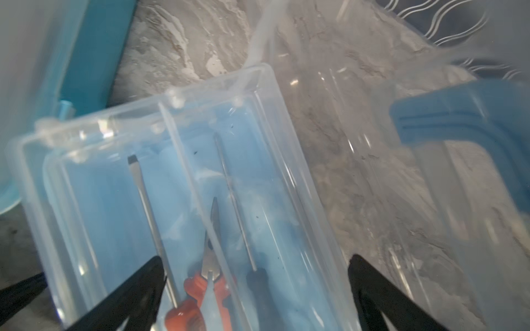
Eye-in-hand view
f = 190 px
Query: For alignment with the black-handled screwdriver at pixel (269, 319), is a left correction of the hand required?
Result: no
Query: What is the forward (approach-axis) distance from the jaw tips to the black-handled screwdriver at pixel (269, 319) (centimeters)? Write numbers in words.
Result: five centimetres
